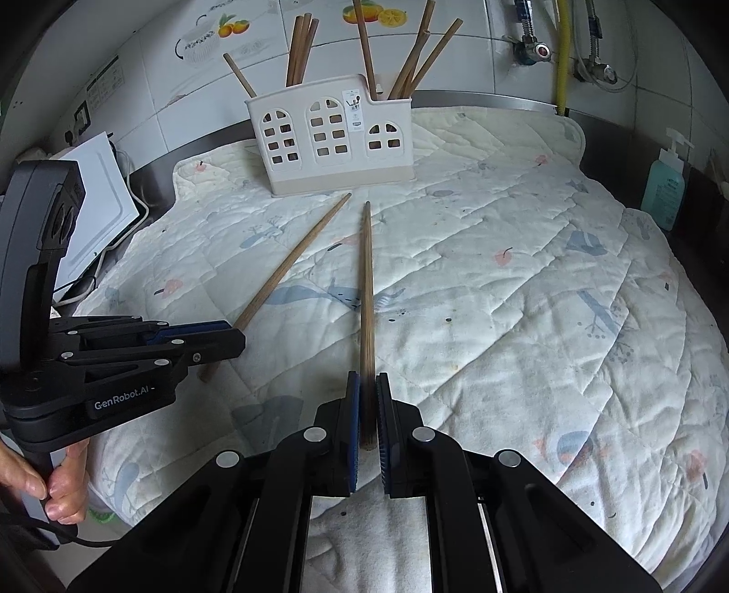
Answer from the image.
Please report the distance between the lens and the surface at (184, 219). Report lengths in m. Answer in a sentence.
Answer: Seen from the camera, the surface at (184, 219) lies at a depth of 0.366 metres.
Can you tell me whether the surface at (521, 271) or the surface at (398, 83) is closer to the camera? Answer in a sentence.
Answer: In the comparison between the surface at (521, 271) and the surface at (398, 83), the closer to the camera is the surface at (521, 271).
Tell me the distance from the camera to the surface at (273, 444). Report lengths in m. Answer in a sentence.
Answer: The distance between the lens and the surface at (273, 444) is 0.118 metres.
Which would the camera see as farther away: the surface at (264, 216) or the surface at (373, 290)? Answer in a sentence.
Answer: Comparing the surface at (264, 216) with the surface at (373, 290), the object at greater depth is the surface at (264, 216).
Looking at this photo, what's the depth of the surface at (375, 262)? Report lengths in m. Answer in a sentence.
Answer: From where the picture was taken, the surface at (375, 262) is about 0.204 metres away.
Work out how far the surface at (264, 216) is from the surface at (273, 444). Report lengths in m. Answer in a sentence.
Answer: The vector from the surface at (264, 216) to the surface at (273, 444) has a length of 0.262 metres.
